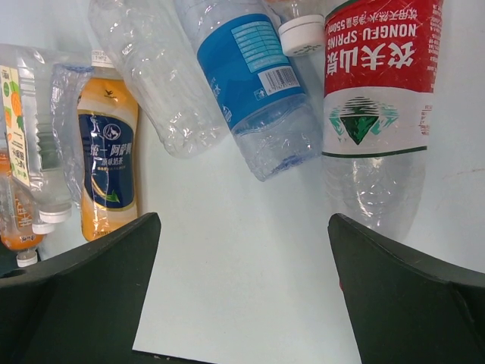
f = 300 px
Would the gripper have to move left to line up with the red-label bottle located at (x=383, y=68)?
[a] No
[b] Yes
a
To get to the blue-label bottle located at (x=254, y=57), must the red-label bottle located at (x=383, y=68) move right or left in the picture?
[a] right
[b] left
b
